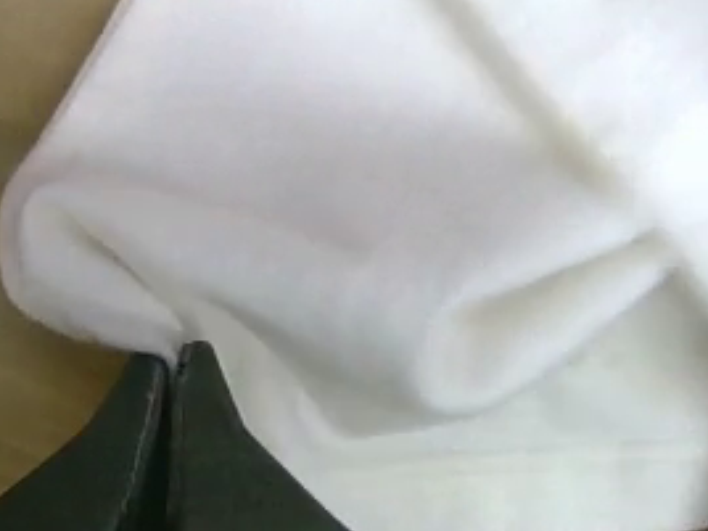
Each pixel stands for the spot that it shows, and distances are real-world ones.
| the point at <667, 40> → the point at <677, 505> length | 0.09 meters |
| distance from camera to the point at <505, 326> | 0.18 meters |
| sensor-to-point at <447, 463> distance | 0.20 meters |
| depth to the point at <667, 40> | 0.18 meters |
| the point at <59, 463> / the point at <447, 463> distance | 0.11 meters |
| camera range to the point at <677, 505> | 0.21 meters |
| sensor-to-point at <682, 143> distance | 0.18 meters |
